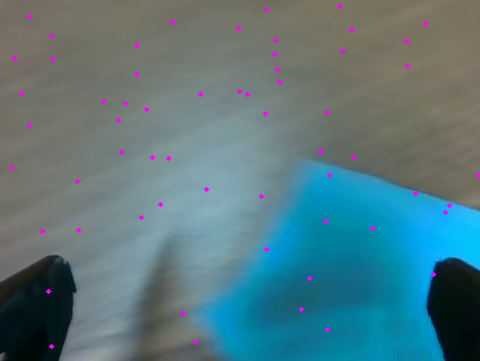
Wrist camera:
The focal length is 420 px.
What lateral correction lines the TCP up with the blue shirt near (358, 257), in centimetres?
right by 4.0 centimeters
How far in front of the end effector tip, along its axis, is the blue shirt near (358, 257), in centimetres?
~5.1 centimeters
